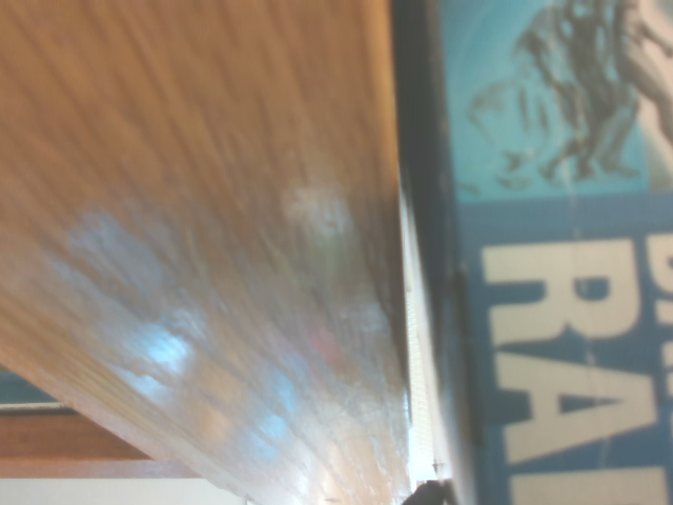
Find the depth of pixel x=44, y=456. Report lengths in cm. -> 25.2
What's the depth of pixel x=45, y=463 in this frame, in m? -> 0.254
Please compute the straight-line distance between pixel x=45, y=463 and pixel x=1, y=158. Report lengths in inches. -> 9.0
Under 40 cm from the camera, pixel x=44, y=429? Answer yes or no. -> Yes.
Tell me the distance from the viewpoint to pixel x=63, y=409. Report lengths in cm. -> 25.9
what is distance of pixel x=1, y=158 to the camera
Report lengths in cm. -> 6.4
